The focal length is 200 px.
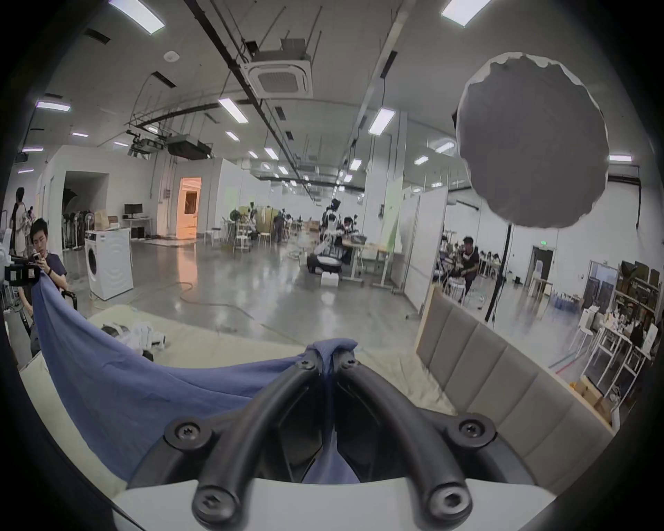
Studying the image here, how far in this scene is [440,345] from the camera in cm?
75.7

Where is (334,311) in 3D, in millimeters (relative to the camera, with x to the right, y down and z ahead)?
(33, 579, 2476)

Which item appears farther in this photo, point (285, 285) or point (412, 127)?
point (412, 127)

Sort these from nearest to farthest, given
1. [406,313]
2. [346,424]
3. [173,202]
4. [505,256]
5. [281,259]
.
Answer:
[346,424], [505,256], [406,313], [281,259], [173,202]

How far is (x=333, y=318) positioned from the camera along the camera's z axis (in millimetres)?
2262

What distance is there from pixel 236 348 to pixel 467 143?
4.465 ft

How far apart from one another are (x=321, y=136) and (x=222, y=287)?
619.3cm

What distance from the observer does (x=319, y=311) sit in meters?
2.401

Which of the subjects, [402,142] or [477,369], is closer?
[477,369]

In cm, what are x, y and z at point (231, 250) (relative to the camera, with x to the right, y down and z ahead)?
(-278.2, -43.3, 496.4)

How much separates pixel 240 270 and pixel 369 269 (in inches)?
116.88

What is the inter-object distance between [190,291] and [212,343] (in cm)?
200.1

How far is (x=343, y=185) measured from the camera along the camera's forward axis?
655.1 centimetres

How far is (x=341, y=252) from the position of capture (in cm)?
441.9

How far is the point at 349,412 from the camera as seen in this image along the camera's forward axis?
2.87 inches

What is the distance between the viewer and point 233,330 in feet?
5.544

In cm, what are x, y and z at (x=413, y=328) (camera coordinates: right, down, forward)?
(98.4, 75.7, 219.1)

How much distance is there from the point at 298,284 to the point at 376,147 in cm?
466.1

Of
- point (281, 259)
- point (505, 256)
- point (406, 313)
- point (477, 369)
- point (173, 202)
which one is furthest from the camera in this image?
point (173, 202)

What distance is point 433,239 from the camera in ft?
7.781

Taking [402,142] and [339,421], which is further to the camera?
[402,142]

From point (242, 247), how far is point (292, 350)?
468.6 centimetres

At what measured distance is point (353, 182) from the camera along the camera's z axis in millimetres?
6729
